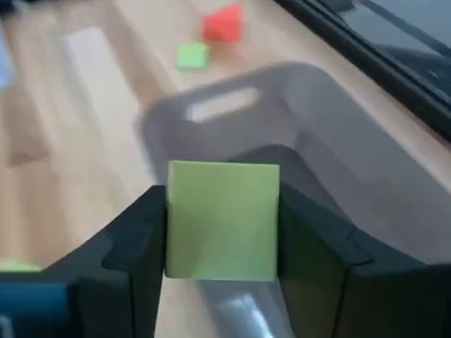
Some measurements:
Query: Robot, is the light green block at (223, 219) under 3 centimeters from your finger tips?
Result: Yes
